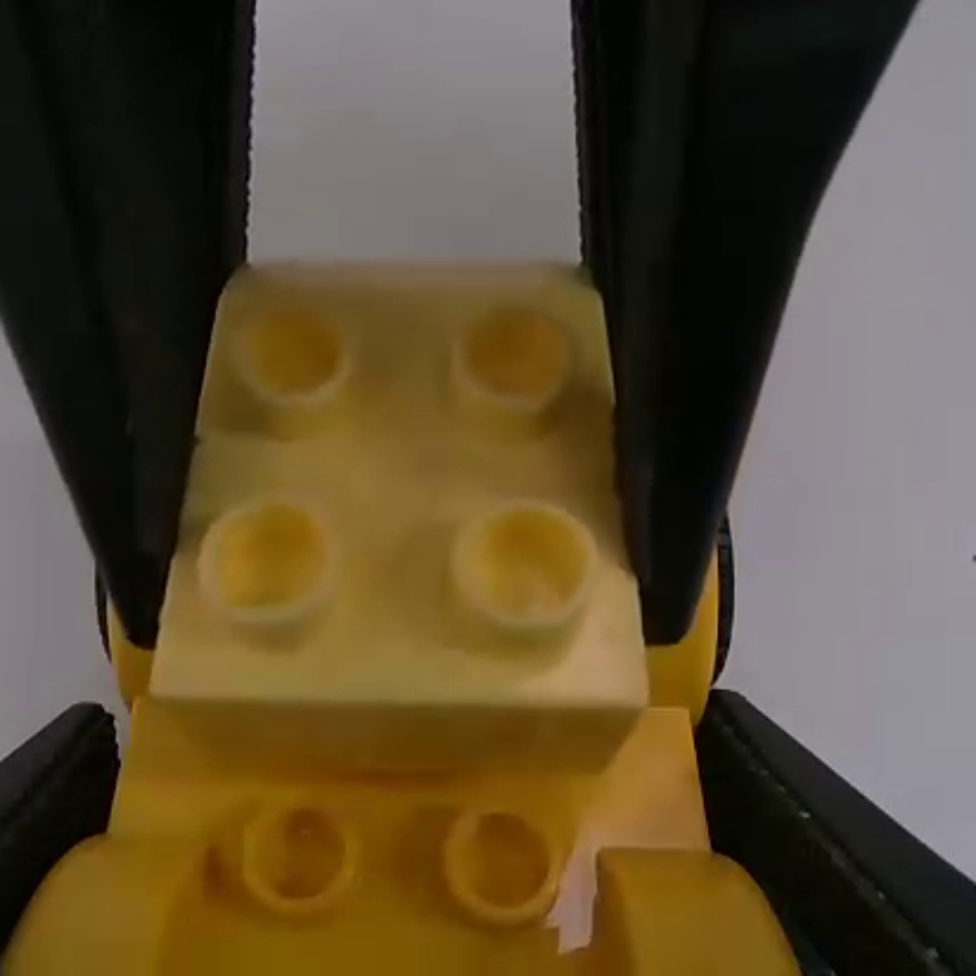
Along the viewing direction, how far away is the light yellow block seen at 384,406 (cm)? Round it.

7cm.

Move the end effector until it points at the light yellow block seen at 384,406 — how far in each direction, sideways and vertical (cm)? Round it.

0cm to the left and 4cm up.

